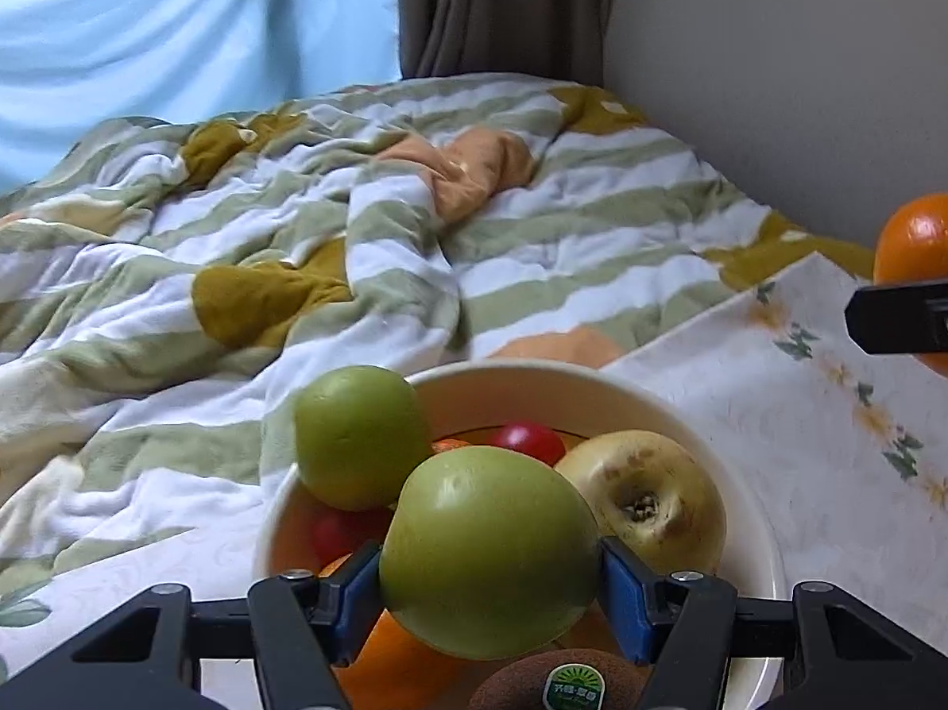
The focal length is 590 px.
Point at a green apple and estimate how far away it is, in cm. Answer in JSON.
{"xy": [484, 545], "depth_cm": 11.4}
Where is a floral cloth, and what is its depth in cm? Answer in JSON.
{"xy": [890, 465], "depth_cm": 27.5}
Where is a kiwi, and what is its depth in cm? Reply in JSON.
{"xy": [557, 684], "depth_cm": 16.3}
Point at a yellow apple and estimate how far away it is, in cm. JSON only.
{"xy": [643, 498], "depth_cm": 18.9}
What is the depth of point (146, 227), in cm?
71.2
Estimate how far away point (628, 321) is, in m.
0.54
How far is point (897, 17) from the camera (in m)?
0.52
